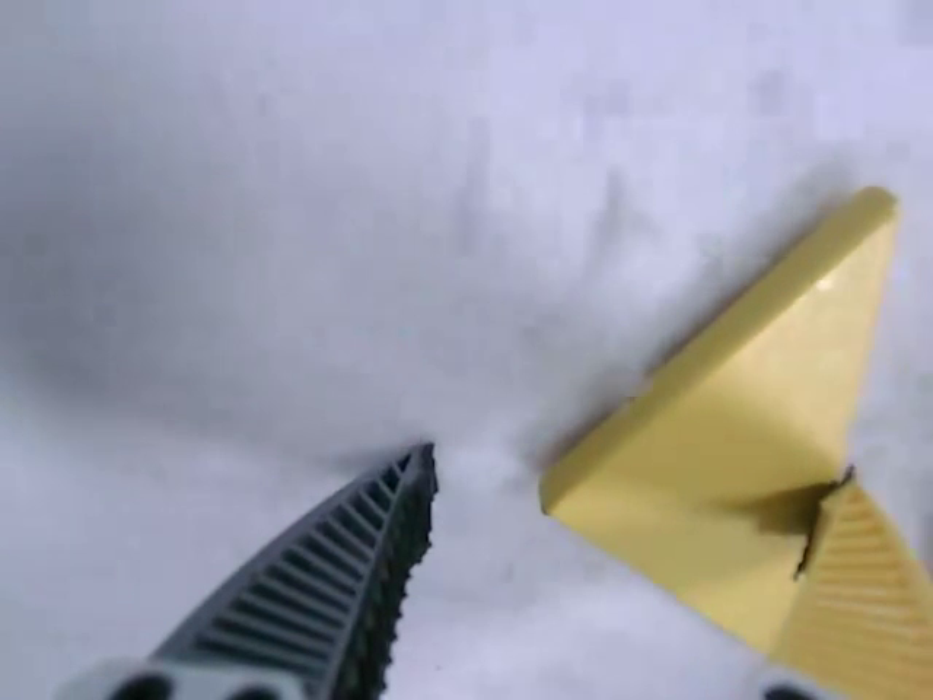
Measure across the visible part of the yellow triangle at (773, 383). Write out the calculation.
True span ≈ 7.2 cm
Opposite edges: (648, 575), (894, 200)
Span in the image = √((894 - 648)² + (575 - 200)²) = 448 px
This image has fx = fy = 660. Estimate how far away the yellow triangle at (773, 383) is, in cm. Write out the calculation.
Depth = focal length × true span / span in the image = 660 × 7.2 / 448 = 10.6 cm
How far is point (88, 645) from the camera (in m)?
0.148
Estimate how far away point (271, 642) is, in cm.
8.1
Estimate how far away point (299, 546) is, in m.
0.095
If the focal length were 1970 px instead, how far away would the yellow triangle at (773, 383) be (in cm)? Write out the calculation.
Depth = focal length × true span / span in the image = 1970 × 7.2 / 448 = 31.7 cm
